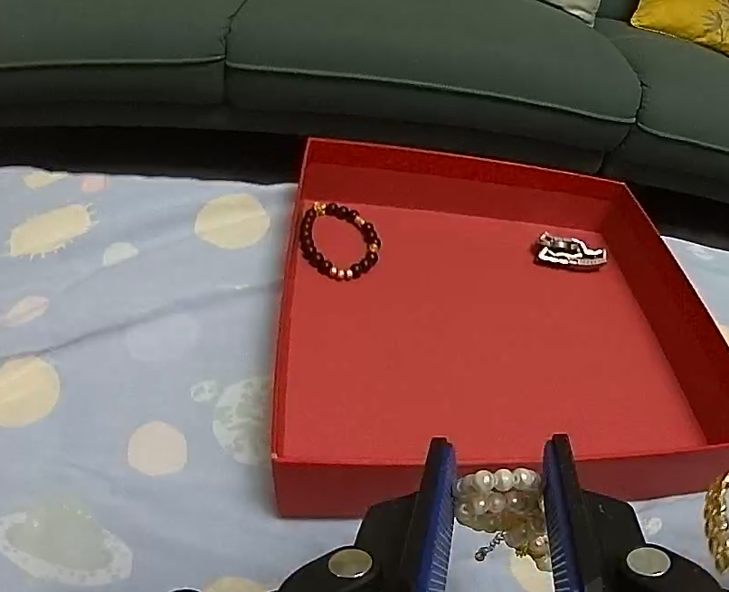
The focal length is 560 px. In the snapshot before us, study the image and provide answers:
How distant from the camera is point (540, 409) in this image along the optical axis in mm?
282

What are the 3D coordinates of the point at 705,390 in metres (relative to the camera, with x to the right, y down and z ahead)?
(0.193, 0.055, 0.276)

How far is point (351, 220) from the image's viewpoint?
0.378 m

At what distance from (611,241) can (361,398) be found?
0.243 meters

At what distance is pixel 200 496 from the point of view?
230mm

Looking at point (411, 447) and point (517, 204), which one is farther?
point (517, 204)

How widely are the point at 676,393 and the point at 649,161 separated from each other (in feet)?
2.504

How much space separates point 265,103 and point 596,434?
76.2 centimetres

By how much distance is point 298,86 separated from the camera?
83.1 cm

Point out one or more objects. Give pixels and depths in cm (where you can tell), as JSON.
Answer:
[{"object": "green sofa", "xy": [411, 64], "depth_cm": 81.4}, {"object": "red box", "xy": [357, 484], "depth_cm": 20.4}, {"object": "pearl bracelet", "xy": [502, 502]}, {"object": "dark bead bracelet", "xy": [339, 242]}, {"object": "blue planet-print cloth", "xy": [50, 399], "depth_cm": 25.2}]

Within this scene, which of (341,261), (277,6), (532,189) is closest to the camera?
(341,261)

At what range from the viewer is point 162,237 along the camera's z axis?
348 mm

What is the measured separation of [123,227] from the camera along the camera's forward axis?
1.154ft

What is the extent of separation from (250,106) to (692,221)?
105.7cm

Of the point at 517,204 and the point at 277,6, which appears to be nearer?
the point at 517,204

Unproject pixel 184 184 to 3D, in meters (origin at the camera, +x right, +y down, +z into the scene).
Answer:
(-0.134, -0.080, 0.390)

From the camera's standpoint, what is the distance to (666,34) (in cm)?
105.1

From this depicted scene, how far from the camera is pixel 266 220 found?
0.370m
